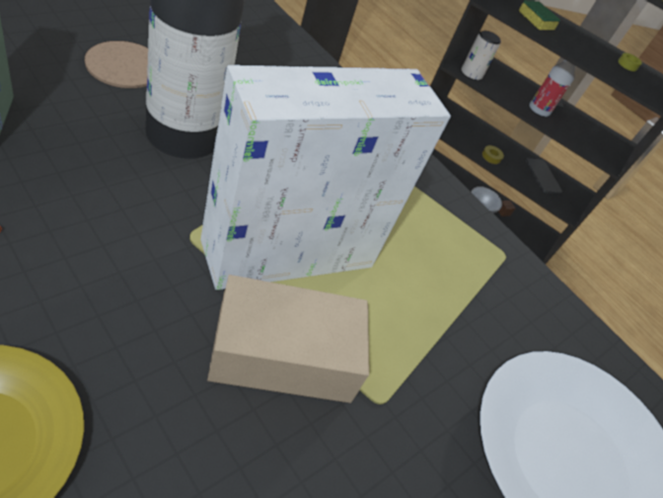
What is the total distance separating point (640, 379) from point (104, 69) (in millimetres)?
719

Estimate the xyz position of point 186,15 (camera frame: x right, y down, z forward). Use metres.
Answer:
(-0.132, -0.213, 0.527)

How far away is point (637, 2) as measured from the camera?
173.0 centimetres

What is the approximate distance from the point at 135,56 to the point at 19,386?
0.47m

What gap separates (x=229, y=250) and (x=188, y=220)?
112 mm

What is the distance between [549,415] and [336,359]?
234mm

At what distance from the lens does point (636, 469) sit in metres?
0.54

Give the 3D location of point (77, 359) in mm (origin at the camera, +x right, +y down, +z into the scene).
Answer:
(-209, 90, 474)

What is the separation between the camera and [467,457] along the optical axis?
0.51 m

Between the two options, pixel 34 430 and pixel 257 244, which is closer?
pixel 34 430

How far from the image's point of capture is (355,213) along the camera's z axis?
533mm

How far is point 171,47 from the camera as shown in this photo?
55.4 cm

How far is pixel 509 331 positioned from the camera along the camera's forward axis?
0.62 m

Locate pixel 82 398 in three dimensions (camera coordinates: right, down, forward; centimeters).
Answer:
(-19.7, 11.8, 45.5)

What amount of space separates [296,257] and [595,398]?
1.084 feet

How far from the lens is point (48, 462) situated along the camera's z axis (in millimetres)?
409

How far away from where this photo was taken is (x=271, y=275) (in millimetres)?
564

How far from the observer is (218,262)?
1.732ft

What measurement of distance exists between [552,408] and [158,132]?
502 mm
